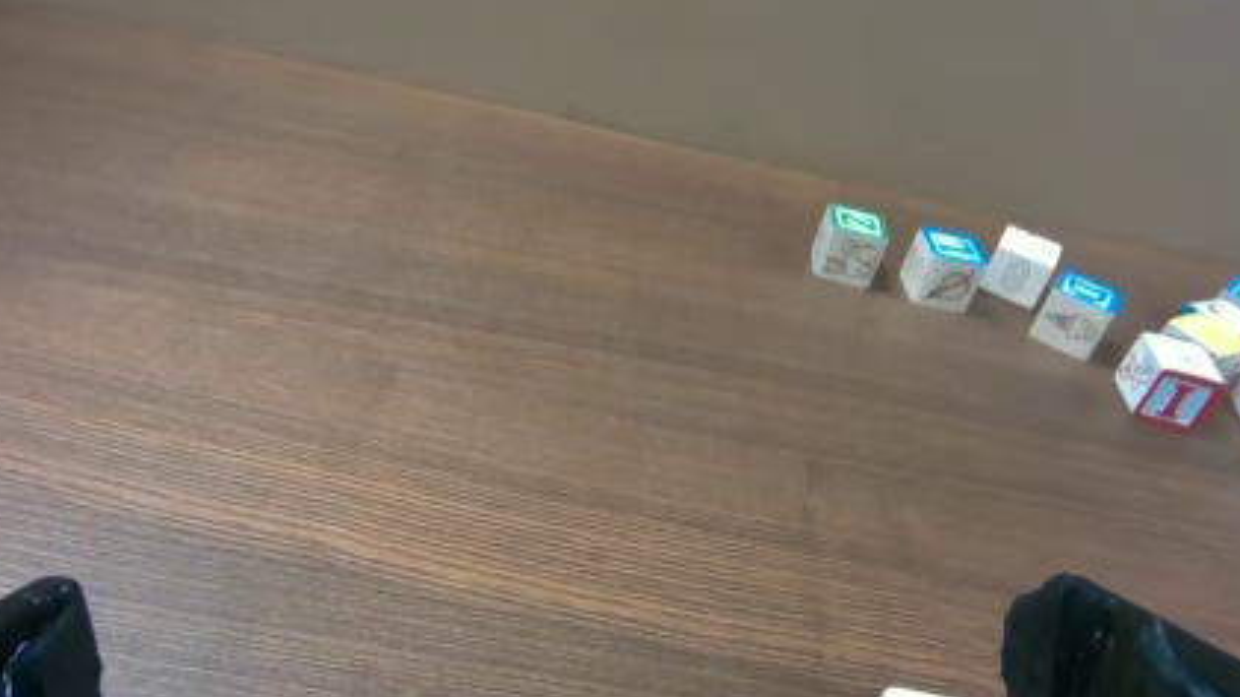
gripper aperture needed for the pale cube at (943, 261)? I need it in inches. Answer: about 1.5 inches
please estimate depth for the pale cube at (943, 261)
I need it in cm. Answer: about 48.7 centimetres
